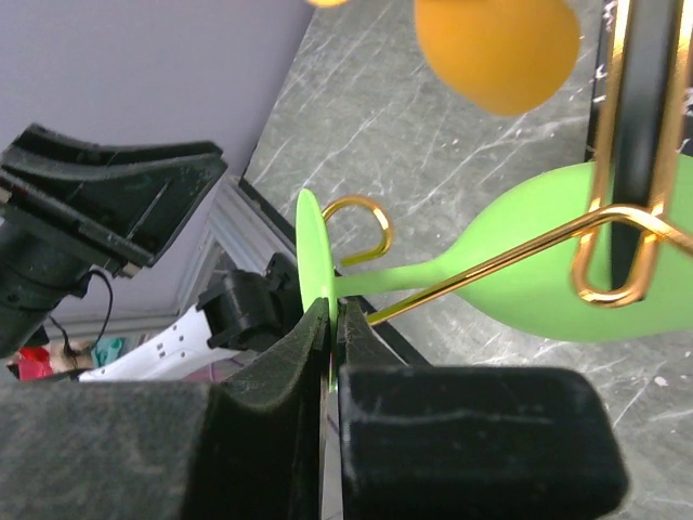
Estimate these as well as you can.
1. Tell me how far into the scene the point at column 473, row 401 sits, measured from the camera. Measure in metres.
About 0.033 m
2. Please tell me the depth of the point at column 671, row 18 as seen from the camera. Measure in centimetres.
About 11.1 cm
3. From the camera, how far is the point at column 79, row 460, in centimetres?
About 3.1 cm
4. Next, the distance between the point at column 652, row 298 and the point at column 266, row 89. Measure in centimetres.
About 63.6 cm
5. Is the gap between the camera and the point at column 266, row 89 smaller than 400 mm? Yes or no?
No
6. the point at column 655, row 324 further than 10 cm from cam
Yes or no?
Yes
